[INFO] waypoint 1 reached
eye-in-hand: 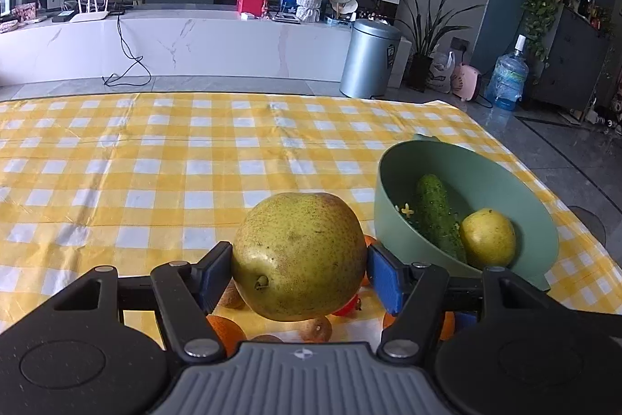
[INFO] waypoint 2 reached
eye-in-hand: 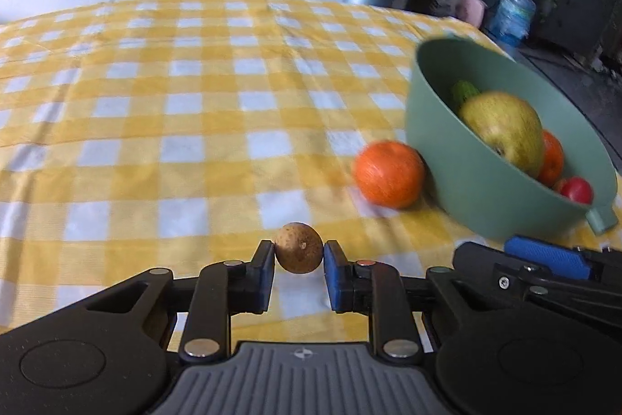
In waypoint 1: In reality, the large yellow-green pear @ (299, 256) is 2.1 inches wide.
